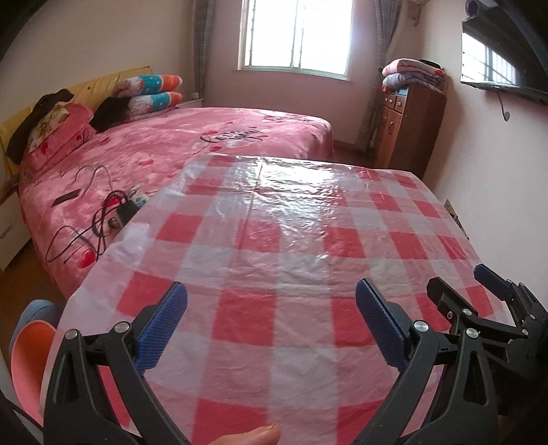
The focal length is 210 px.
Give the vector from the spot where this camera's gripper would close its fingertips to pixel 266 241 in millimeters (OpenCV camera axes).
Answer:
(-5, -13, 132)

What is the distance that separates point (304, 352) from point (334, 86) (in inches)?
103.24

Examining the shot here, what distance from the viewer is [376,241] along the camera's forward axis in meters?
0.269

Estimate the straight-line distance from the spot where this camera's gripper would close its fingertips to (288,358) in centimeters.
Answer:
8.3

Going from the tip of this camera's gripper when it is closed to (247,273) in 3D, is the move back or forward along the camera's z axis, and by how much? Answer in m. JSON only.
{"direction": "forward", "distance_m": 0.091}

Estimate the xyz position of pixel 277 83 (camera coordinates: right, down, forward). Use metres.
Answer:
(0.078, -1.735, 2.192)

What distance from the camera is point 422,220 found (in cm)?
31.7

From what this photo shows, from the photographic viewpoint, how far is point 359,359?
14.7 centimetres

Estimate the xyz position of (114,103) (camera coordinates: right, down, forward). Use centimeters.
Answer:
(-148.4, -114.2, 132.6)

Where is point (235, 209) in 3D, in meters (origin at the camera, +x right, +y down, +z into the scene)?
(-0.053, -0.021, 0.309)

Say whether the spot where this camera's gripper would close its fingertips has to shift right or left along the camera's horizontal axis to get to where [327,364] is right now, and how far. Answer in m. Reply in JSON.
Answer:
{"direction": "right", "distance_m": 0.048}

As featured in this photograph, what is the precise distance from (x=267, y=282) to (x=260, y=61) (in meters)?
2.924

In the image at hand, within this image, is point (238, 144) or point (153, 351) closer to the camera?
point (153, 351)

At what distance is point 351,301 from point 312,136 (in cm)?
101.8

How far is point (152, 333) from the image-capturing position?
68 millimetres

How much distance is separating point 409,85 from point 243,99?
2.097m

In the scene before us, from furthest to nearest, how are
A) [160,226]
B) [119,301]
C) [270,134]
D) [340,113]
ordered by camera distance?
[340,113] > [270,134] > [160,226] > [119,301]

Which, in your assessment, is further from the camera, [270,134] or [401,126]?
[401,126]

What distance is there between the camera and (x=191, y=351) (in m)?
0.148

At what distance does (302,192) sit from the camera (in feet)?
1.168

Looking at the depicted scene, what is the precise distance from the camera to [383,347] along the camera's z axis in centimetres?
7.1

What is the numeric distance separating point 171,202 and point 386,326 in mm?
329

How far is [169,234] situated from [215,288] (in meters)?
0.110

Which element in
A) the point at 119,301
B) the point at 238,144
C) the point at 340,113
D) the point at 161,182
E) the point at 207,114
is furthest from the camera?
the point at 340,113

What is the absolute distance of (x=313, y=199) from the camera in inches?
13.49

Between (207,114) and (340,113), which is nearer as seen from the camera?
(207,114)

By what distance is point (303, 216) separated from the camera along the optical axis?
30.4cm
